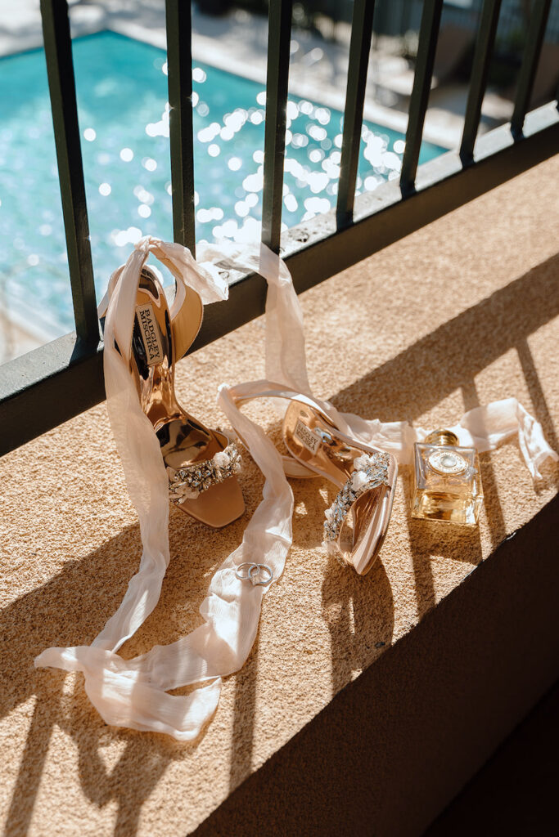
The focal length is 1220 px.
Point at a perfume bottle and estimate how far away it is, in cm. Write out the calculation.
Location: (446, 481)
Edges: (435, 430), (454, 522)
Apparent size = √((454 − 435)² + (522 − 430)²) = 94 px
Actual size ≈ 7.5 cm
Distance from the camera = focal length × actual size ÷ apparent size = 1220 × 7.5 ÷ 94 = 97.3 cm
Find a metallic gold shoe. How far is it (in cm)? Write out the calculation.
Location: (170, 421)
Edges: (142, 268), (215, 526)
Apparent size = √((215 − 142)² + (526 − 268)²) = 268 px
Actual size ≈ 20.9 cm
Distance from the camera = focal length × actual size ÷ apparent size = 1220 × 20.9 ÷ 268 = 95.1 cm
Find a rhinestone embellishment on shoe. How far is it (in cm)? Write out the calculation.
Location: (352, 492)
Edges: (323, 543), (380, 452)
Apparent size = √((380 − 323)² + (543 − 452)²) = 107 px
Actual size ≈ 8.1 cm
Distance from the camera = focal length × actual size ÷ apparent size = 1220 × 8.1 ÷ 107 = 92.4 cm
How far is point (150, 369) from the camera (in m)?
0.930
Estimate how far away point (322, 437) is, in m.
0.981
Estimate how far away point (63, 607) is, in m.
0.911
